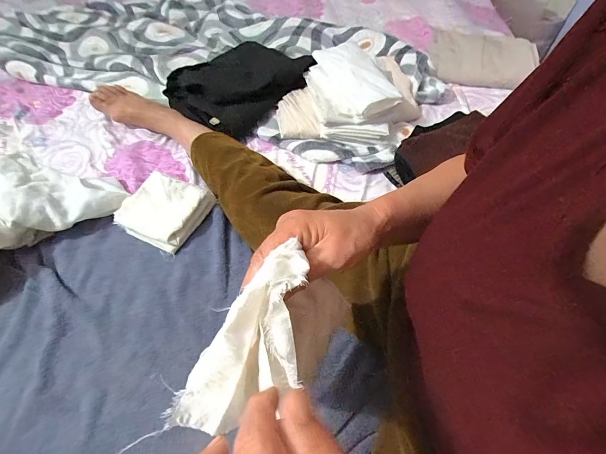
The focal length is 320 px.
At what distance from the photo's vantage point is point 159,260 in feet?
1.832

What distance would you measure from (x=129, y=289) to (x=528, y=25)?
6.433ft

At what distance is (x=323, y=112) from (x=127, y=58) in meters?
0.586

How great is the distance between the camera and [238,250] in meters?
0.569

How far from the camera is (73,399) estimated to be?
0.433 metres

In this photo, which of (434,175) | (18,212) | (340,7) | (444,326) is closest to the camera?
(434,175)

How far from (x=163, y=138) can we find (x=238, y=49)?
32.8 centimetres

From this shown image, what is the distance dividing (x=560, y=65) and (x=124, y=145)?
0.774 meters

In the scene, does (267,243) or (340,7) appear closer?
(267,243)

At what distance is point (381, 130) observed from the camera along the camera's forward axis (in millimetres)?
650

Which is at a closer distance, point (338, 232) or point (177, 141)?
point (338, 232)

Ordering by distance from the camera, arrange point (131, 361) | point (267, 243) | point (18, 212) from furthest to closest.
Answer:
point (18, 212) > point (131, 361) > point (267, 243)

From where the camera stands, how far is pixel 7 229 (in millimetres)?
525

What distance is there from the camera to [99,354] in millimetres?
466

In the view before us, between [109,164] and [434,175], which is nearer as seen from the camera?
[434,175]

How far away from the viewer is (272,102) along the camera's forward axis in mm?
753

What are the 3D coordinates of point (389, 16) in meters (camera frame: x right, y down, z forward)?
(0.291, -0.706, 1.070)

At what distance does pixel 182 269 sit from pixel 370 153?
42.8 centimetres

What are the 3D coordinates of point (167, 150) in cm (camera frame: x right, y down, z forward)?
(-30.9, -17.4, 72.9)

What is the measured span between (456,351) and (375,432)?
14.9 cm

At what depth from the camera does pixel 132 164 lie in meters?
0.680

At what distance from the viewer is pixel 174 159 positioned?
2.325ft

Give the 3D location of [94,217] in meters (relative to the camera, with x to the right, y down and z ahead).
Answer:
(-0.383, -0.018, 0.587)
